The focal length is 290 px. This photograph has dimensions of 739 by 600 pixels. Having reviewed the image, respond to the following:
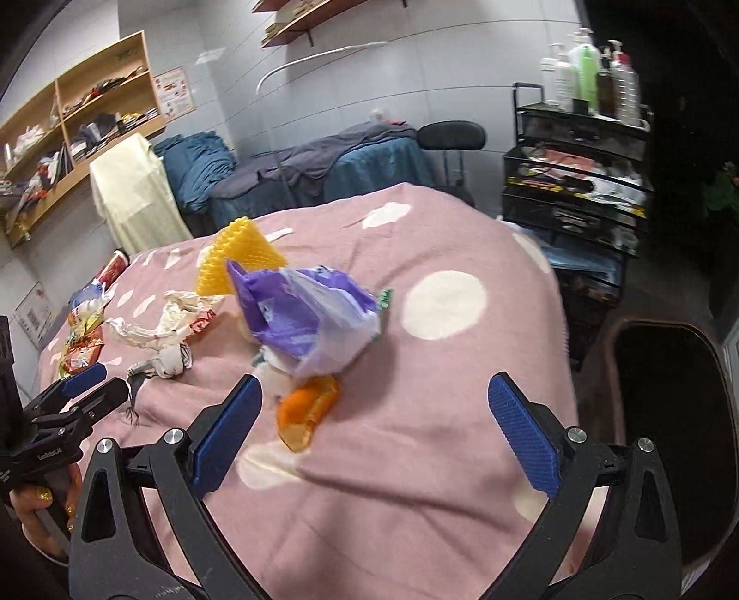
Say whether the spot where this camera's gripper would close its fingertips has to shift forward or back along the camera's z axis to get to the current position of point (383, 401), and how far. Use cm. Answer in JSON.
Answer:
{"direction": "forward", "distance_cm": 5.7}

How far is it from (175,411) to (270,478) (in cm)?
11.5

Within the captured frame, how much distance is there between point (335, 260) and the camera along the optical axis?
0.31 m

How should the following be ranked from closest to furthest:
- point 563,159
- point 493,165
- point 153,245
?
point 563,159 → point 493,165 → point 153,245

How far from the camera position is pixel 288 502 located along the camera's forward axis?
5.18 inches

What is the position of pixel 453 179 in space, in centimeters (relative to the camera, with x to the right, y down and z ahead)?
(35.7, -54.2, 118.3)

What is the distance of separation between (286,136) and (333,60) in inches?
32.25

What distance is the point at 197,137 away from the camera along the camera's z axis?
1.90 metres

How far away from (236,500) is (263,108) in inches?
98.34

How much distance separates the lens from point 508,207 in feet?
1.79

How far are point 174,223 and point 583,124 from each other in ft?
6.03

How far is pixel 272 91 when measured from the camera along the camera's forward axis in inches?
63.79

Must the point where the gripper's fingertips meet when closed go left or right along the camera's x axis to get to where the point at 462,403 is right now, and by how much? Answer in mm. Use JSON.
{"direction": "right", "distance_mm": 50}

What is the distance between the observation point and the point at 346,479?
5.10 inches

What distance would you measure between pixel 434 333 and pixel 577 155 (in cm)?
59.8

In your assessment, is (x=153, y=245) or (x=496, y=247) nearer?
(x=496, y=247)

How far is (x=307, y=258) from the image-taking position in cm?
33.1

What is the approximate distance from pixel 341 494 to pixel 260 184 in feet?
3.75

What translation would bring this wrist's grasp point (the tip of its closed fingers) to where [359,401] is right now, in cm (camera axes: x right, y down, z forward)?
(-1.3, 4.0, 7.3)

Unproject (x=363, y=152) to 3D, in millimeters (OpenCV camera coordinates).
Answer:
(-40, -512, 908)

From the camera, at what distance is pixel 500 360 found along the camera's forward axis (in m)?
0.17

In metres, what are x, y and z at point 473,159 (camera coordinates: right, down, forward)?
(0.435, -0.615, 1.105)

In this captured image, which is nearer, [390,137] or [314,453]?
[314,453]

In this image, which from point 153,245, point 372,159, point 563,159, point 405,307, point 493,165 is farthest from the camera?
point 153,245

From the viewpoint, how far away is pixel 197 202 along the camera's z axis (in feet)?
5.06

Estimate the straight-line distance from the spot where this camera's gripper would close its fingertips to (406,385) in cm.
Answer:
6.4

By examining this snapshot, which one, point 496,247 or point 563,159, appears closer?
point 496,247
